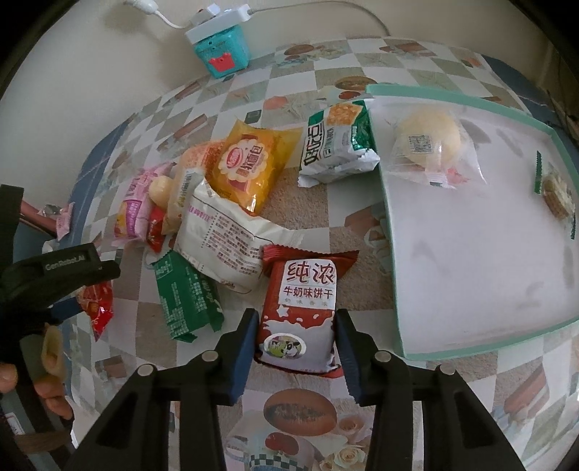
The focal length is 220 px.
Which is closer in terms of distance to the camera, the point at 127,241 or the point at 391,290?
the point at 391,290

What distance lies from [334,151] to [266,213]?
74 mm

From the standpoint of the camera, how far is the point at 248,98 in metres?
0.242

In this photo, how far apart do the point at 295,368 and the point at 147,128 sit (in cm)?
46.7

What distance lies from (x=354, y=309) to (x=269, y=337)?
66mm

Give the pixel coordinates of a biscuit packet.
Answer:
(555, 194)

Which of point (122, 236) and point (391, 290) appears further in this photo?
point (122, 236)

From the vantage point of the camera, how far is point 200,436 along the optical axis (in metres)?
0.041

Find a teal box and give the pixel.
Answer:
(222, 53)

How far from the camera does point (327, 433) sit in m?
0.120

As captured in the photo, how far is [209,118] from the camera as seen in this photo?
250 millimetres

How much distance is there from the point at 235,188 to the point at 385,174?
104 mm

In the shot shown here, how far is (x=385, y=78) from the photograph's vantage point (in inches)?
7.83

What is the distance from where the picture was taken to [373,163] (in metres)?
0.134

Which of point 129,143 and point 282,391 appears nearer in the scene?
point 282,391

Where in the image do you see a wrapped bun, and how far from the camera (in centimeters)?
(429, 139), 11.6 centimeters

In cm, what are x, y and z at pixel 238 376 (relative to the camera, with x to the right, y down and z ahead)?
(-2.1, 4.6, 7.4)

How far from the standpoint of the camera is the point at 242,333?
0.305 ft

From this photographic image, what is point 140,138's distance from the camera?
1.003 ft

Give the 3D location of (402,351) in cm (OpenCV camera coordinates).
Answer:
(5.9, 5.2, 10.3)

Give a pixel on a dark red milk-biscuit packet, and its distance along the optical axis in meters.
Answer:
(302, 315), 0.110 meters
